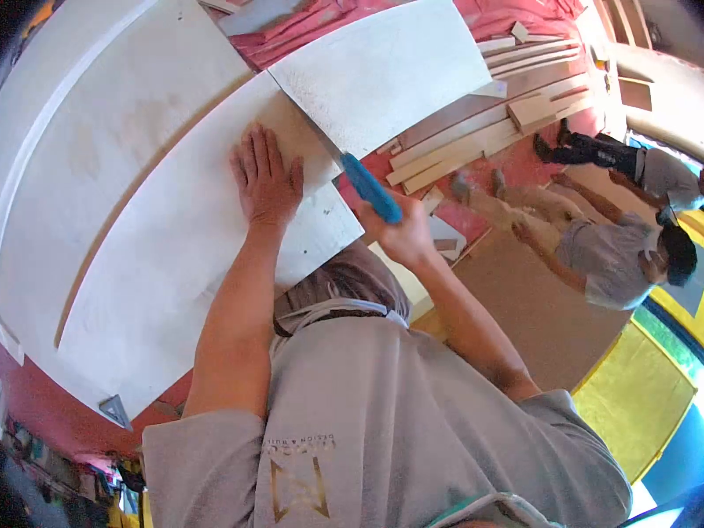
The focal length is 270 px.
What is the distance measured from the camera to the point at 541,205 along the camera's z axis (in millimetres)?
1390

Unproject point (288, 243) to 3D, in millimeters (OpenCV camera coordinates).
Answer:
(-134, -44, 566)

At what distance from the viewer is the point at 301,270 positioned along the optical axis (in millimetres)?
603

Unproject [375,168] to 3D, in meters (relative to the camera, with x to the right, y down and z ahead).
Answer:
(0.113, -0.477, 1.296)

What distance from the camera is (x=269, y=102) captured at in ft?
1.302

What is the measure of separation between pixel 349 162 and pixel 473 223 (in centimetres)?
155.5

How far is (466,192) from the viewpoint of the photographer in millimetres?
1559

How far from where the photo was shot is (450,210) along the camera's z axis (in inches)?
63.32

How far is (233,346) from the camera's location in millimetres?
272

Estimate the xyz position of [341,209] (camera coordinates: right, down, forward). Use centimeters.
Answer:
(-2.2, -11.3, 55.7)

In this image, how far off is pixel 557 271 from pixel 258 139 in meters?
1.245

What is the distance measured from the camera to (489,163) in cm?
150.6

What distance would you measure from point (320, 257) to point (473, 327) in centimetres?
36.1

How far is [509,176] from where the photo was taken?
1568mm

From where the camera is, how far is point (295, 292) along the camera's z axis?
61.2cm

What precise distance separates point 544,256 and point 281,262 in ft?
3.773

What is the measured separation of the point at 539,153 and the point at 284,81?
6.516 feet
